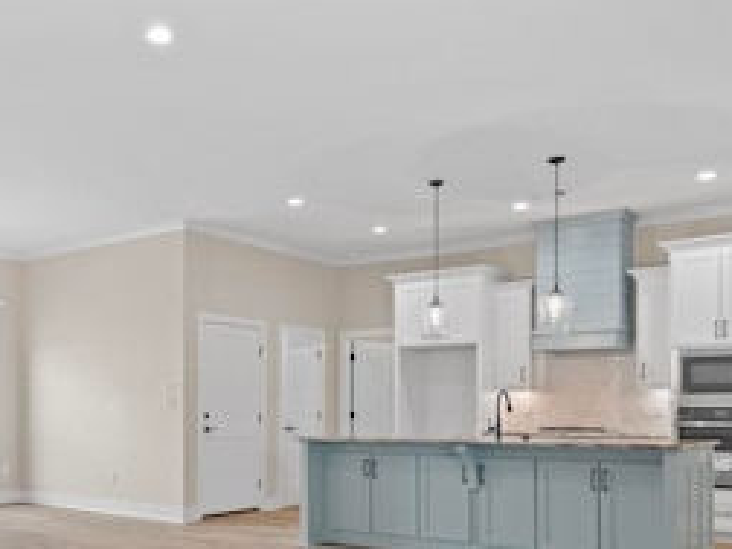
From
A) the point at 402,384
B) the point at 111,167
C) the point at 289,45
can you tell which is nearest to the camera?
the point at 289,45

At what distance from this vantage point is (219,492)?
818 centimetres

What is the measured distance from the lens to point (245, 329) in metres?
8.76

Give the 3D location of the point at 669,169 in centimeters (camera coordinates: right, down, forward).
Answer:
(225, -73, 675)

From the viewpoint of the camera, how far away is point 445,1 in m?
4.05

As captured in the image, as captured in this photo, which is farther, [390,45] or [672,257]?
[672,257]

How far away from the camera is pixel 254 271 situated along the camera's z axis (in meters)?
8.97

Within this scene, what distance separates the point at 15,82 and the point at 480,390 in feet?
17.6

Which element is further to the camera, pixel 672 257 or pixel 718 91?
pixel 672 257

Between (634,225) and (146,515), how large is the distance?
17.9 ft

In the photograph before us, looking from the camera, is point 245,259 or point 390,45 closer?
point 390,45

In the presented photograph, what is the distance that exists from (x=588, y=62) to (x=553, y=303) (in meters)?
2.12

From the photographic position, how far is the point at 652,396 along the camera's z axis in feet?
25.9

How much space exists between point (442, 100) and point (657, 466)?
2575 millimetres

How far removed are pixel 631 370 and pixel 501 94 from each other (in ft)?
12.5

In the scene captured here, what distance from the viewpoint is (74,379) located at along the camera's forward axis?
8743mm

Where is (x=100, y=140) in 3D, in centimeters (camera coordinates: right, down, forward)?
(-185, -90, 576)

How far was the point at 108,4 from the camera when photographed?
12.9ft

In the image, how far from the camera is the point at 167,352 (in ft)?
26.3

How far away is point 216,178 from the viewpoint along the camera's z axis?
6.76 m

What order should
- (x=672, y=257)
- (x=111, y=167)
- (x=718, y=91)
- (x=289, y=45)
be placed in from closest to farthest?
(x=289, y=45), (x=718, y=91), (x=111, y=167), (x=672, y=257)

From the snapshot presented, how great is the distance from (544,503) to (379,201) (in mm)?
3187

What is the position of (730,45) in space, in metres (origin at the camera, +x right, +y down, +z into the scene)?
(1.80, -1.11, 4.62)
